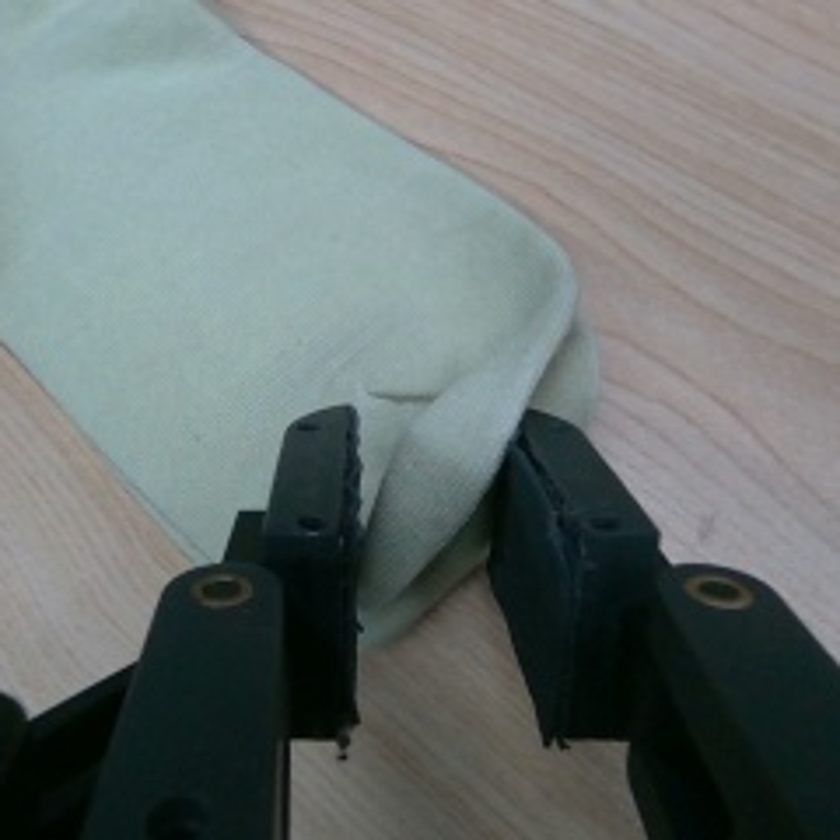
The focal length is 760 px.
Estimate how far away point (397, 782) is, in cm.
11.4
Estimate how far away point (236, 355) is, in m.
0.137
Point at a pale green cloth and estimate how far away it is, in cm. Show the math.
Pixel: (232, 267)
Edge pixels: (66, 409), (310, 85)
Span in pixels = √((310 − 66)² + (409 − 85)²) = 406 px
True span ≈ 7.9 cm
Depth = focal length × true span ÷ span in pixels = 760 × 7.9 ÷ 406 = 14.8 cm
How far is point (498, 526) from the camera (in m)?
0.094
